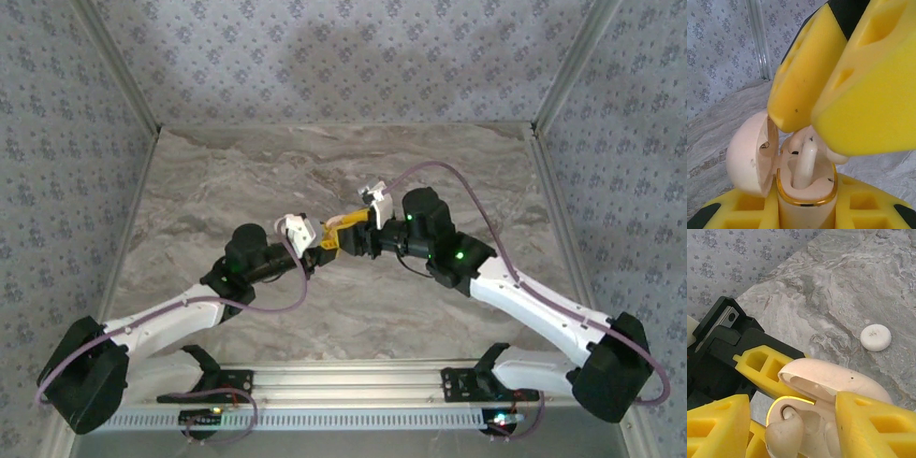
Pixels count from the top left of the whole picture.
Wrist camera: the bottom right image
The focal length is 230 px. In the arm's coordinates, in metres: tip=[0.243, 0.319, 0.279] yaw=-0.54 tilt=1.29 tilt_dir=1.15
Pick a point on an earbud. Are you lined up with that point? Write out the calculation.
Earbud: pixel (784, 434)
Where the gripper would land, going straight down: (804, 416)
Gap right in the picture ≈ -0.008 m
Gap up in the picture ≈ -0.007 m
Picture right, in the arm's axes = (cos(yaw), sin(yaw)) = (cos(-0.54), sin(-0.54)) = (0.858, -0.514)
Picture up, in the arm's axes = (-sin(yaw), cos(yaw)) = (0.514, 0.858)
Move = gap right · picture right + gap up · picture up = -0.008 · (0.858, -0.514) + (-0.007) · (0.514, 0.858) = (-0.010, -0.002) m
Target = tip + move = (0.243, 0.319) + (-0.010, -0.002) = (0.233, 0.317) m
Length of the move = √((-0.010)² + (-0.002)²) = 0.010 m
Lined up (within 0.02 m)? 0.010 < 0.02, so yes
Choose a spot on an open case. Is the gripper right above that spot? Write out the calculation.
Open case: pixel (836, 381)
Where the gripper would land, going straight down: (804, 416)
Gap right in the picture ≈ 0.018 m
Gap up in the picture ≈ 0.009 m
Picture right, in the arm's axes = (cos(yaw), sin(yaw)) = (cos(-0.54), sin(-0.54)) = (0.858, -0.514)
Picture up, in the arm's axes = (-sin(yaw), cos(yaw)) = (0.514, 0.858)
Move = gap right · picture right + gap up · picture up = 0.018 · (0.858, -0.514) + 0.009 · (0.514, 0.858) = (0.020, -0.002) m
Target = tip + move = (0.243, 0.319) + (0.020, -0.002) = (0.263, 0.317) m
Length of the move = √(0.020² + (-0.002)²) = 0.02010 m
Lined up (within 0.02 m)? 0.02010 ≥ 0.02, so no
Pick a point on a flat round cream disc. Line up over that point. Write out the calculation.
Flat round cream disc: pixel (876, 337)
Where the gripper would land, going straight down: (804, 416)
Gap right in the picture ≈ 0.055 m
Gap up in the picture ≈ 0.206 m
Picture right, in the arm's axes = (cos(yaw), sin(yaw)) = (cos(-0.54), sin(-0.54)) = (0.858, -0.514)
Picture up, in the arm's axes = (-sin(yaw), cos(yaw)) = (0.514, 0.858)
Move = gap right · picture right + gap up · picture up = 0.055 · (0.858, -0.514) + 0.206 · (0.514, 0.858) = (0.153, 0.148) m
Target = tip + move = (0.243, 0.319) + (0.153, 0.148) = (0.396, 0.467) m
Length of the move = √(0.153² + 0.148²) = 0.213 m
Lined up to begin with (within 0.02 m)? 0.213 ≥ 0.02, so no
